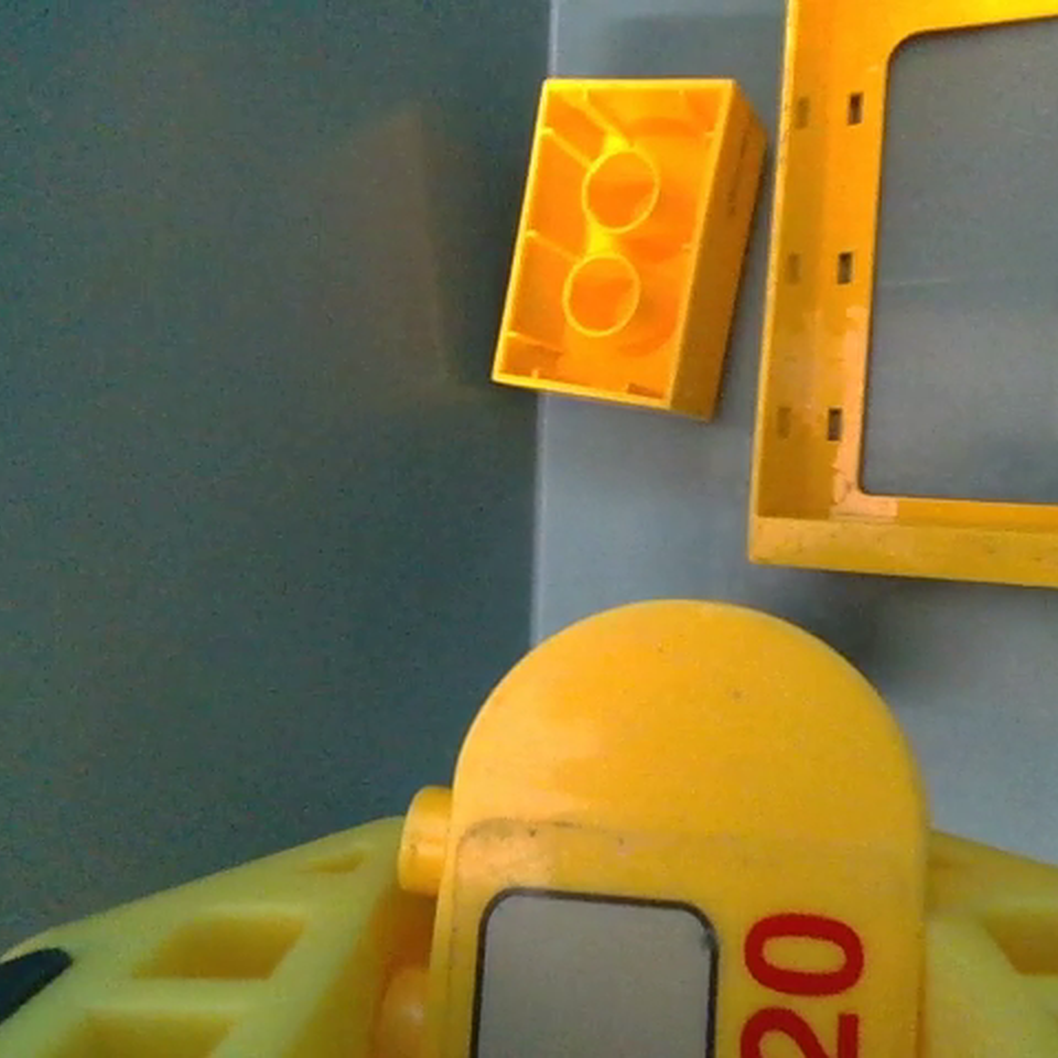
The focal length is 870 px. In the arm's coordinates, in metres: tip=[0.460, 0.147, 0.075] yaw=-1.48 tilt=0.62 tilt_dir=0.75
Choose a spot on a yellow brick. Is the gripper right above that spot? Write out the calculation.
Yellow brick: at (629, 245)
Spot straight below the gripper: (633, 858)
Offset right in the picture ≈ -0.018 m
Offset up in the picture ≈ 0.082 m
Picture right, in the arm's axes = (cos(yaw), sin(yaw)) = (cos(-1.48), sin(-1.48)) = (0.091, -0.996)
Picture up, in the arm's axes = (-sin(yaw), cos(yaw)) = (0.996, 0.091)
Move = offset right * picture right + offset up * picture up = -0.018 * (0.091, -0.996) + 0.082 * (0.996, 0.091) = (0.080, 0.025) m
Target = tip + move = (0.460, 0.147) + (0.080, 0.025) = (0.540, 0.172) m
Distance to move = sqrt(0.080^2 + 0.025^2) = 0.084 m
Lined up (within 0.02 m)? 0.084 >= 0.02, so no
